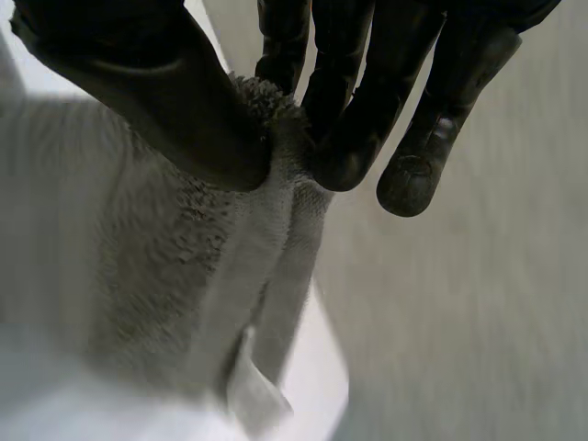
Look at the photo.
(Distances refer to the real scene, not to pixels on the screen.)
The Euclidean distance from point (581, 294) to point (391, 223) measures 269 millimeters.
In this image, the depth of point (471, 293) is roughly 542 millimeters.
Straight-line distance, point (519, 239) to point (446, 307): 145 millimeters.
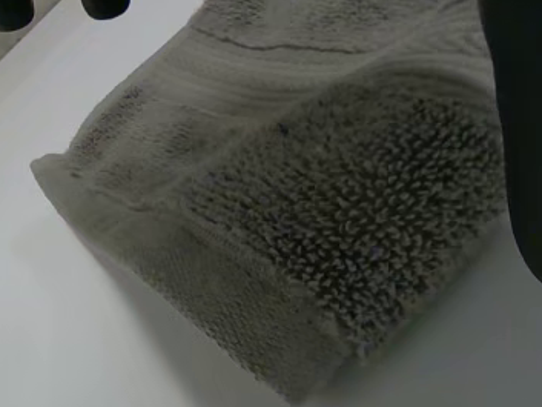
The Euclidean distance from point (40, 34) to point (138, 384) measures 485 millimeters.
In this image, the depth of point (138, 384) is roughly 199 millimeters.
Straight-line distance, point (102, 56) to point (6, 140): 98 millimeters.
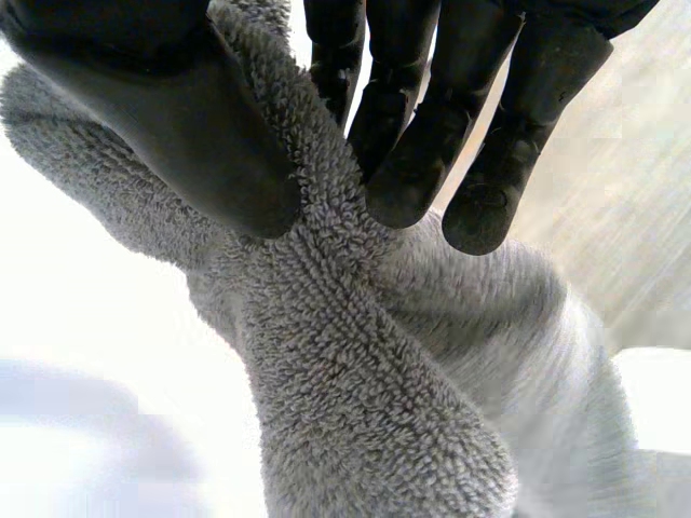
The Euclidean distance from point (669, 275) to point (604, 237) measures 88 millimeters.
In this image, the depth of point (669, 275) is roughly 513 millimeters.
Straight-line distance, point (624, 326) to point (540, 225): 181 millimeters.
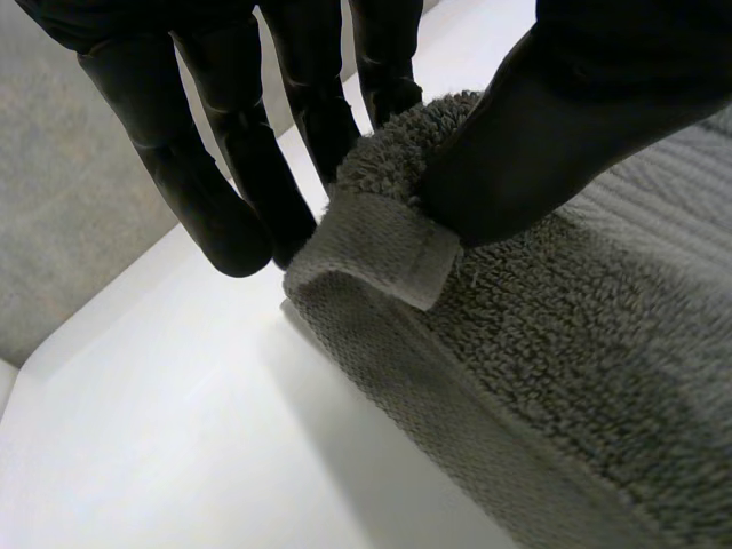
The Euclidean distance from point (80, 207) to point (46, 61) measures 174 millimeters.
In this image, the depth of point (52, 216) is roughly 576 millimeters.
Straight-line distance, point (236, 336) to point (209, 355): 28 millimeters.
